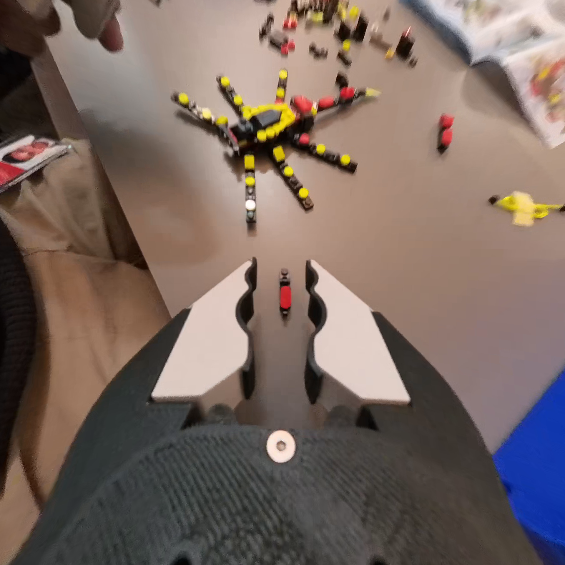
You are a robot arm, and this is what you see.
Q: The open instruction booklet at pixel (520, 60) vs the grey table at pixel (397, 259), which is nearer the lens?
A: the grey table
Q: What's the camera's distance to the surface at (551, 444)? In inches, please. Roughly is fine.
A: 5 inches
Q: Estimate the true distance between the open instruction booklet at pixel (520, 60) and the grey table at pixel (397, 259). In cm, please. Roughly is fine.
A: 26 centimeters
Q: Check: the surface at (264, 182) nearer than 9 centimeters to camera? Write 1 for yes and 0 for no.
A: 0
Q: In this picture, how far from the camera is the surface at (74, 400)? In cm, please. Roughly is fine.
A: 19 centimeters
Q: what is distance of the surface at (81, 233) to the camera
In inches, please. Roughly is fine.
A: 10 inches
